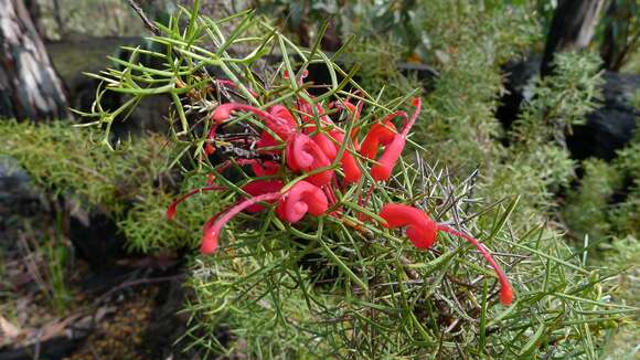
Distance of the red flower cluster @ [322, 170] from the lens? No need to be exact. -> 19 centimeters.
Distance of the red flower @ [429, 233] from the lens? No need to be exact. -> 19 centimeters.
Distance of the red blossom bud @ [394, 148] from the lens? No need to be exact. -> 21 centimeters.
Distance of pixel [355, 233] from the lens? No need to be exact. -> 22 centimeters.
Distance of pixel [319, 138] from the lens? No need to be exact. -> 20 centimeters.
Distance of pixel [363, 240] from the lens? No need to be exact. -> 22 centimeters.
